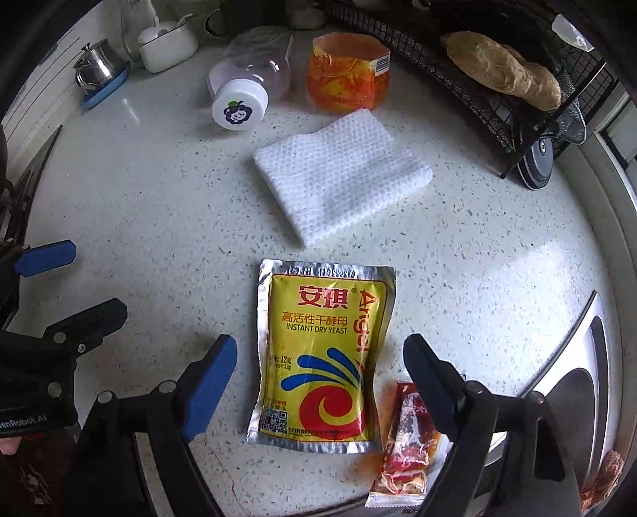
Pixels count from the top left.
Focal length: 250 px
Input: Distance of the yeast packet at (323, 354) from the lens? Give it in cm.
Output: approximately 10.8cm
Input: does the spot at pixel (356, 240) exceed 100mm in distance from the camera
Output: yep
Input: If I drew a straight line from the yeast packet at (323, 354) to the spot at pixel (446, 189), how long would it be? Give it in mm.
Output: approximately 131mm
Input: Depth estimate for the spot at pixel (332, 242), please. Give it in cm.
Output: approximately 13.1cm
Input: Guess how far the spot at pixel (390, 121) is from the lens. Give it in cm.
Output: approximately 16.0cm
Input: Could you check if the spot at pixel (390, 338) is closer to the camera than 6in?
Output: yep
